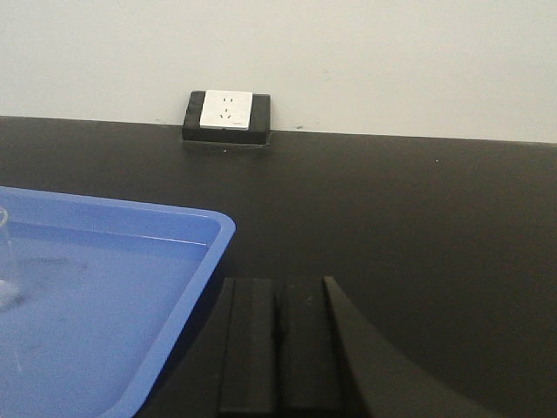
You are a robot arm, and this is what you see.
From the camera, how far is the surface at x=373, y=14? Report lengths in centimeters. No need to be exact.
~73 centimeters
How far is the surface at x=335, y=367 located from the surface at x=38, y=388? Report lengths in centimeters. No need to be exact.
~28 centimeters
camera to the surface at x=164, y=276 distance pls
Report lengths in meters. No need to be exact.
~0.40 meters
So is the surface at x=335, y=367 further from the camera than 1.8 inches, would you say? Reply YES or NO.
YES
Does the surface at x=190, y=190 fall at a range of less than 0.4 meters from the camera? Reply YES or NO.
NO
